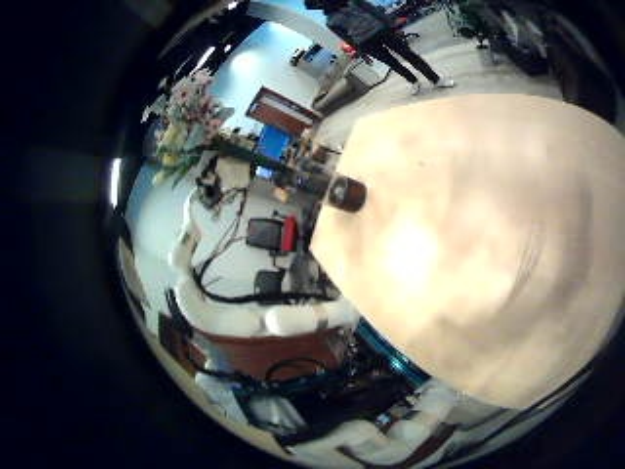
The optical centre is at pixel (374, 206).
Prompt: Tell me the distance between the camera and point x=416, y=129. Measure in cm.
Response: 43.3 centimeters.

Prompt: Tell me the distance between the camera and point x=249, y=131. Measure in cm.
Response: 241.8 centimeters.

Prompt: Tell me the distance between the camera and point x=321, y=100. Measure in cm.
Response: 297.8 centimeters.

